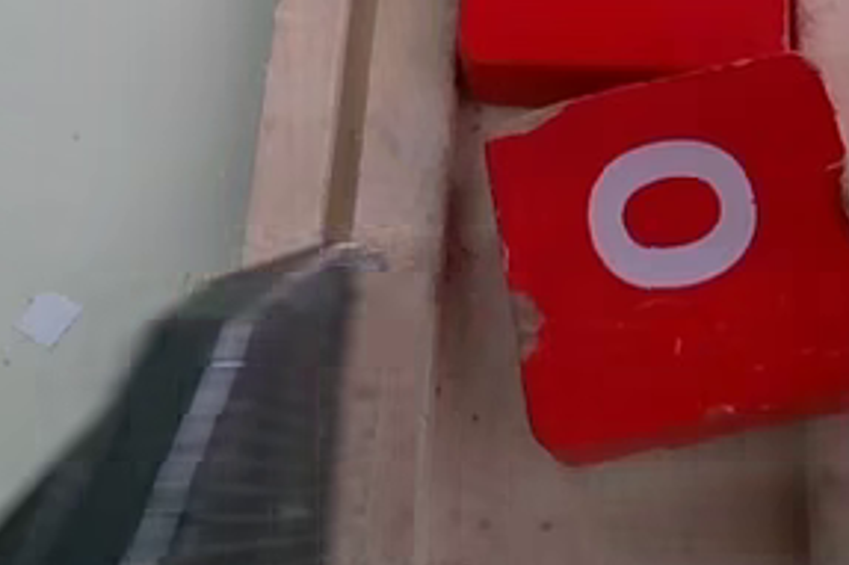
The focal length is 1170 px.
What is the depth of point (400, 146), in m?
0.11
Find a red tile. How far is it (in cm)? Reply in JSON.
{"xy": [684, 255], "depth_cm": 10.0}
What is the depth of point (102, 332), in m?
0.11
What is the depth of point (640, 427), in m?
0.10
